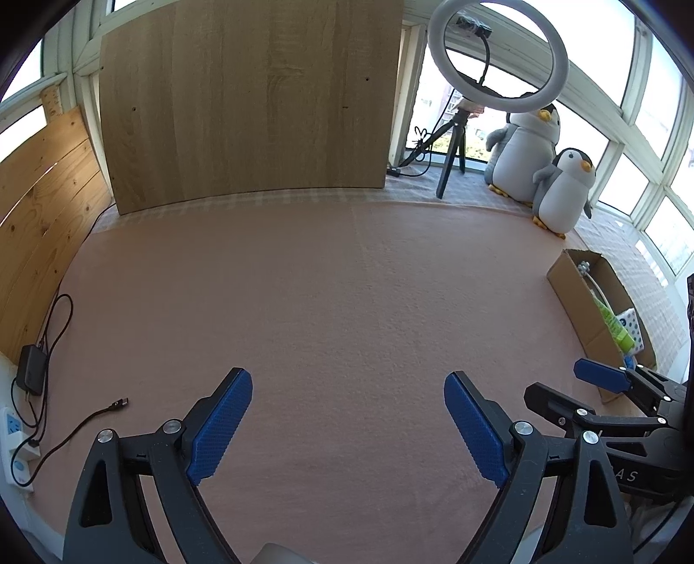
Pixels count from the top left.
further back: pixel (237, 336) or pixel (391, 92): pixel (391, 92)
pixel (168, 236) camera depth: 35.4 centimeters
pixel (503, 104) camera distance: 33.5 centimeters
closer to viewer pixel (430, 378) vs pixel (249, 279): pixel (430, 378)
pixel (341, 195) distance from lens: 44.9 centimeters
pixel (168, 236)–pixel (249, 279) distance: 18.9 centimeters
